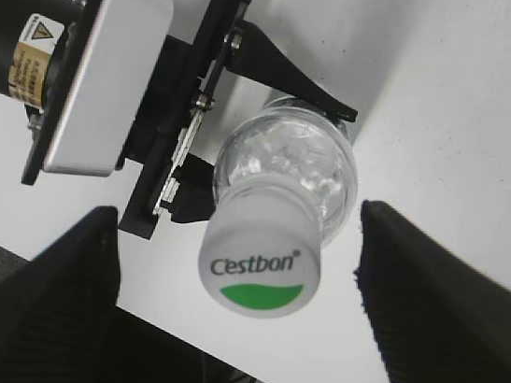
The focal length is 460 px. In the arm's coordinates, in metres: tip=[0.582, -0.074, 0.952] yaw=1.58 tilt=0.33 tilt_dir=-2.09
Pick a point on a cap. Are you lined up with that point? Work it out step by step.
Cap: pixel (262, 261)
Spot straight below the gripper: (239, 240)
Gap right in the picture ≈ 0.008 m
Gap up in the picture ≈ -0.002 m
Picture right, in the arm's axes = (cos(yaw), sin(yaw)) = (cos(1.58), sin(1.58)) = (-0.009, 1.000)
Picture up, in the arm's axes = (-sin(yaw), cos(yaw)) = (-1.000, -0.009)
Move = gap right × picture right + gap up × picture up = 0.008 × (-0.009, 1.000) + (-0.002) × (-1.000, -0.009) = (0.002, 0.008) m
Goal = tip + move = (0.582, -0.074) + (0.002, 0.008) = (0.584, -0.066) m
Length of the move = √(0.002² + 0.008²) = 0.008 m
Lined up (within 0.02 m)? 0.008 < 0.02, so yes
